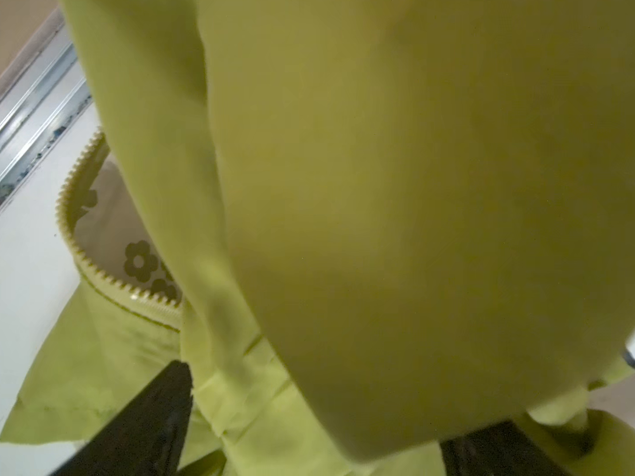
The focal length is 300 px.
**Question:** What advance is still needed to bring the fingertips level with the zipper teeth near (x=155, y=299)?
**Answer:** 1.1 inches

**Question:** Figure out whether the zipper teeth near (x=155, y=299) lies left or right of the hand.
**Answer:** left

